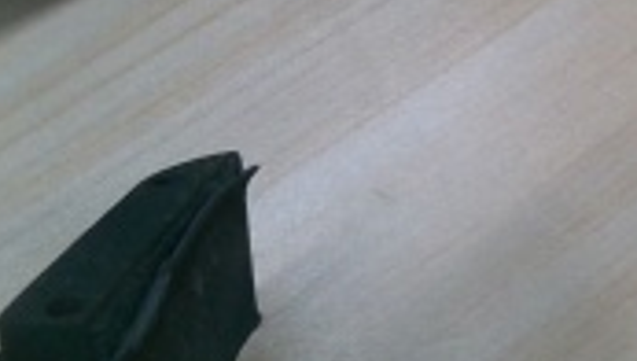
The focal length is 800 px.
Prompt: Point [93, 134] is how far from the camera, in centimetres?
Response: I'd say 13.5 cm.

Prompt: How distant is point [366, 16] from point [93, 134], in centimetres?
Response: Straight line: 5.0 cm.

Prompt: What is the distance between the camera and point [307, 348], in centimetres?
Response: It's about 12.2 cm away.

